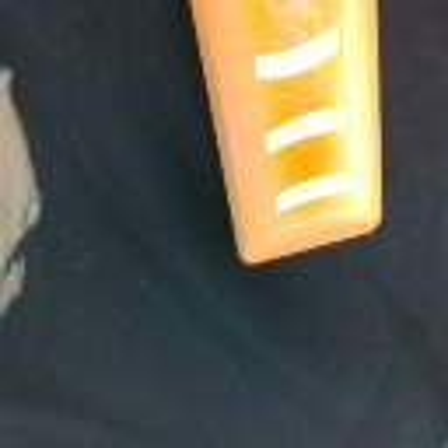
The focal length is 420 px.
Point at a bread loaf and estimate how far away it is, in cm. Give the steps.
Location: (292, 117)
Opposite edges: (214, 133), (378, 125)
Apparent span = √((378 − 214)² + (133 − 125)²) = 164 px
True span ≈ 4.5 cm
Distance = focal length × true span / apparent span = 420 × 4.5 / 164 = 11.5 cm
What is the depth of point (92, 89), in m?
0.139
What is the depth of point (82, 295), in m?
0.168
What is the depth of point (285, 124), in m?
0.111
